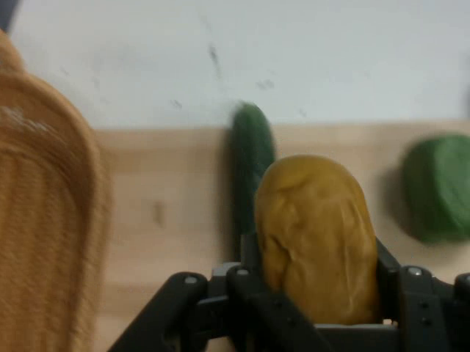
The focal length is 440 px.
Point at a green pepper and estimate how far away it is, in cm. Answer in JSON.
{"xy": [438, 188], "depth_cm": 29.8}
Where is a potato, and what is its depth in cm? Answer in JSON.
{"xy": [315, 237], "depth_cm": 14.6}
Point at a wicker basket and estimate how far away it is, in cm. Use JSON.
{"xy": [43, 221], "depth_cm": 36.9}
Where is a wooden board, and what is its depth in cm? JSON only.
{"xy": [168, 213], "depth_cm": 36.8}
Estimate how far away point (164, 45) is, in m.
0.425
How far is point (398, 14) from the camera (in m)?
0.424
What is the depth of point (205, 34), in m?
0.428
